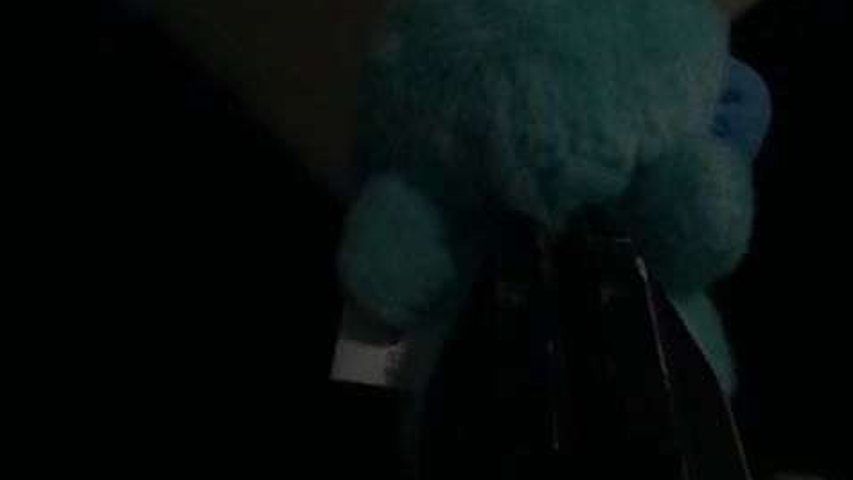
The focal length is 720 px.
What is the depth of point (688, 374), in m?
0.080
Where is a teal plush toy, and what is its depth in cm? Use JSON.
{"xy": [550, 76], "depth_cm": 10.7}
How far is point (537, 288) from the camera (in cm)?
9.1
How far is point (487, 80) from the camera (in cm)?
10.9
